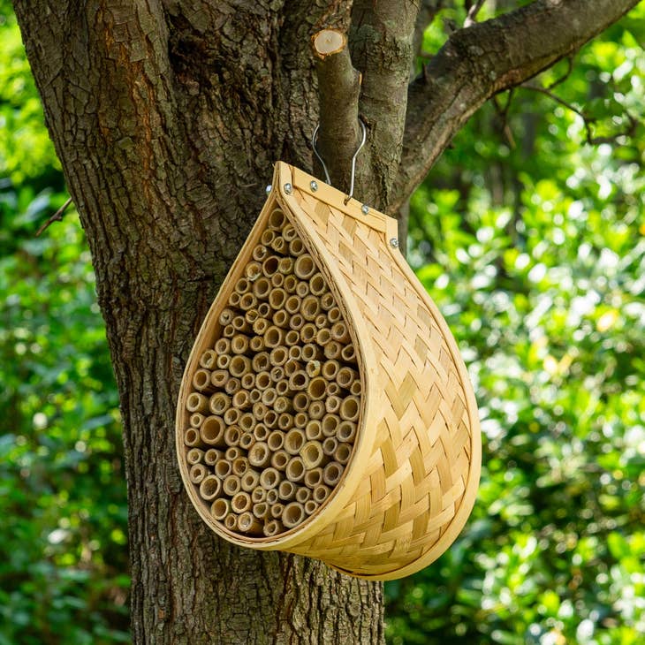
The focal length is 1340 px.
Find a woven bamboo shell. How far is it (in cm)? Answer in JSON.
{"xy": [396, 398], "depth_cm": 85.3}
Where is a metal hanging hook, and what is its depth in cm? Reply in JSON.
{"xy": [352, 158], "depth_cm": 97.6}
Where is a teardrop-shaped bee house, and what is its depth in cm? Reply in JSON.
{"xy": [329, 395], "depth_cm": 85.1}
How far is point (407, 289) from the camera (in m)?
0.94
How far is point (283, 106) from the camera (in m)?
1.02
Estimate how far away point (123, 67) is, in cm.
95.2
